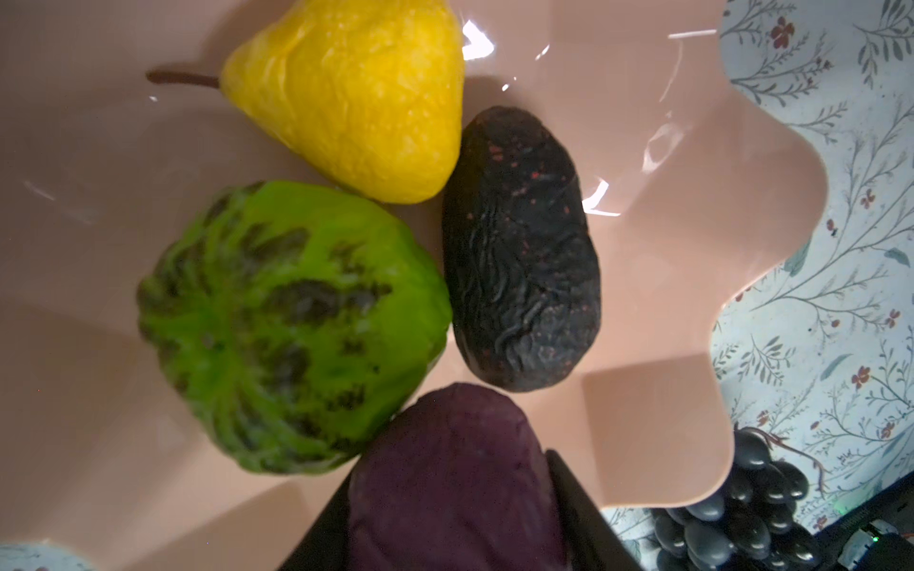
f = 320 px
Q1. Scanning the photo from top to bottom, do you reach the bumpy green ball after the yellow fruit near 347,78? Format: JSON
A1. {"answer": "yes"}

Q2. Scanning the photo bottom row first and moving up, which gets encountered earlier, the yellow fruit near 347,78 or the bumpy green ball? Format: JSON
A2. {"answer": "the bumpy green ball"}

